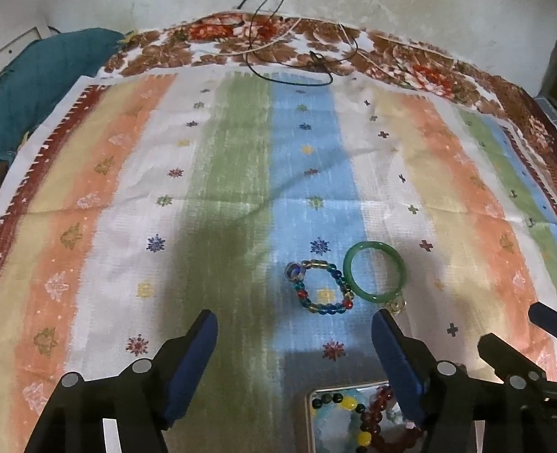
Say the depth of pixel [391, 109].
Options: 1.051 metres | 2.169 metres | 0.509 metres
0.509 metres

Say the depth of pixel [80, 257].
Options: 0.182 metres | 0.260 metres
0.260 metres

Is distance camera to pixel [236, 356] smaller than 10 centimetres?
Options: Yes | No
No

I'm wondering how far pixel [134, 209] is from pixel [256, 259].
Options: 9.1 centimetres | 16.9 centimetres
16.9 centimetres

